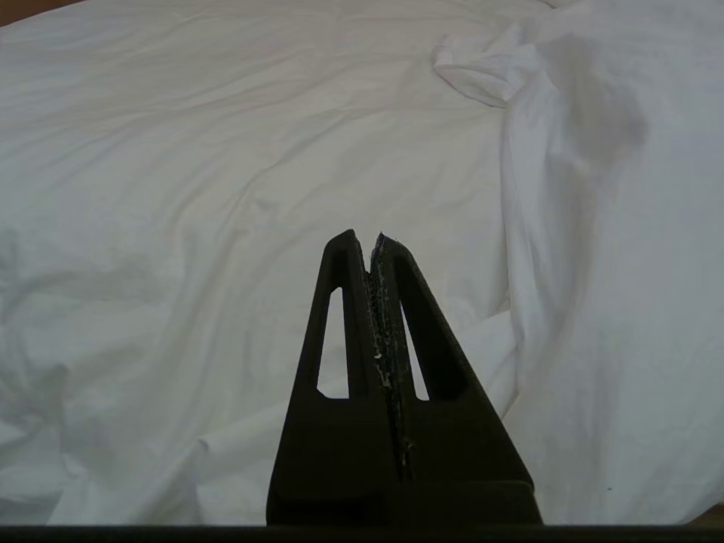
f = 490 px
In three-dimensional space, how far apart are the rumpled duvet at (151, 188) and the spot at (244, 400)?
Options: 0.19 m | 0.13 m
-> 0.19 m
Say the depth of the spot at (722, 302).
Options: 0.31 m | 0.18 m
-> 0.31 m
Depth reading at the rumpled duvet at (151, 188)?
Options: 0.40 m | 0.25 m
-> 0.40 m
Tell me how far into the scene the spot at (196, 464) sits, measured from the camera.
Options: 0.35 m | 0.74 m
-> 0.35 m
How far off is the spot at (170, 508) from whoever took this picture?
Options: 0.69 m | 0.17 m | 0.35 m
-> 0.35 m
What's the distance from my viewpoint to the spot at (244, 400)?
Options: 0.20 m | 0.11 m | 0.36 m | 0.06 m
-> 0.36 m
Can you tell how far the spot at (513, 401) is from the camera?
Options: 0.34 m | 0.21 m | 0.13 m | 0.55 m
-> 0.34 m
